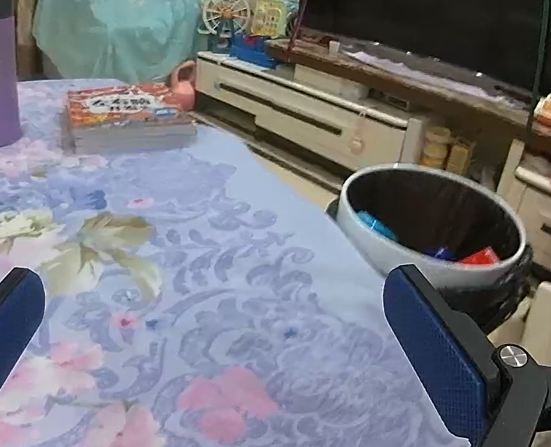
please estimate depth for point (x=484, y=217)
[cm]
43.7 cm

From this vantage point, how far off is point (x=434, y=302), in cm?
9.5 cm

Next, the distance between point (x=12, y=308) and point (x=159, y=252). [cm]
23.6 cm

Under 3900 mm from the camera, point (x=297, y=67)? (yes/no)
yes

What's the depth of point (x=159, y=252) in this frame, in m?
0.320 m

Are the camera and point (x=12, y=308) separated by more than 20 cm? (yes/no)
no

